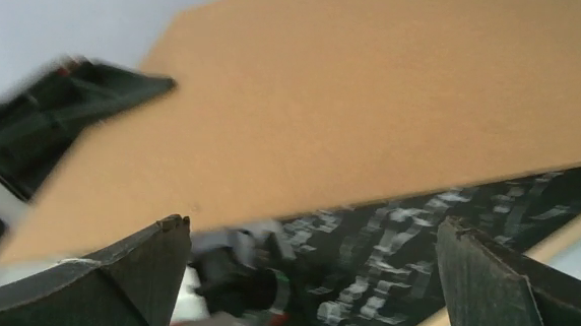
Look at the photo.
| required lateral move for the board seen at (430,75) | right |
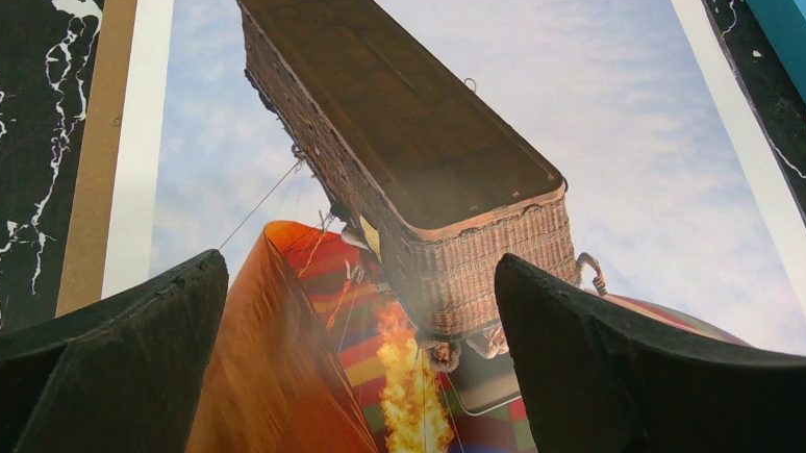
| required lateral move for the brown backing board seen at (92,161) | left |
